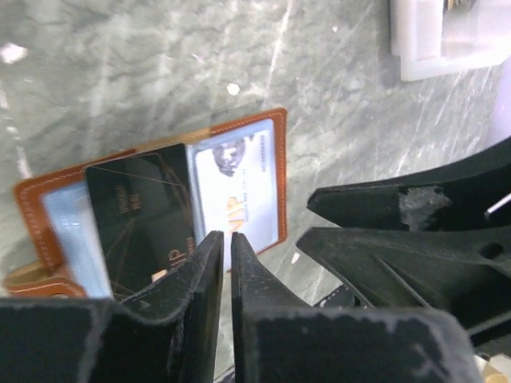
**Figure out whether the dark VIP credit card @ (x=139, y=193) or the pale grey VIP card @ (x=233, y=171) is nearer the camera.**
the dark VIP credit card

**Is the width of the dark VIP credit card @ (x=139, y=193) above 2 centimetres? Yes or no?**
yes

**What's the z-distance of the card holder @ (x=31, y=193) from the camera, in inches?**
6.2 inches

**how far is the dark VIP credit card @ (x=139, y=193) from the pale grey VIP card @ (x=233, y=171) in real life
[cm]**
6.1 centimetres

